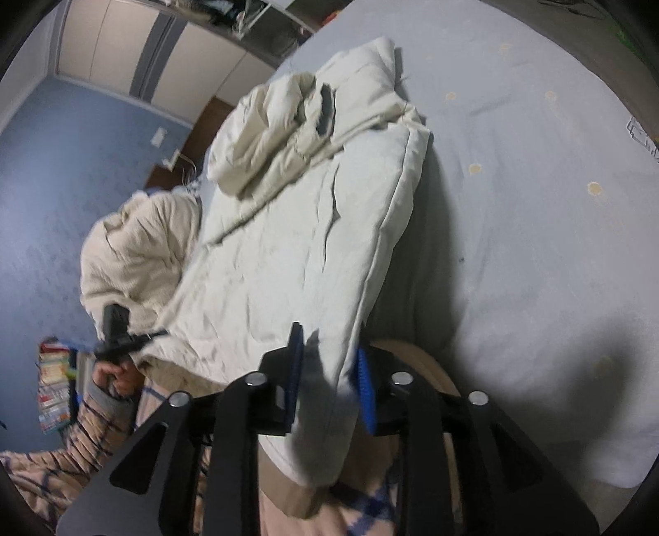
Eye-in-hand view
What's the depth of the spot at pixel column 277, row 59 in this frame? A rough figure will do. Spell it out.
Fifty-five inches.

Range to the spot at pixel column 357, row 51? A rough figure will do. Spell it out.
Thirteen inches.

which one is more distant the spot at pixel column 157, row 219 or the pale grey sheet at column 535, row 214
The spot at pixel column 157, row 219.

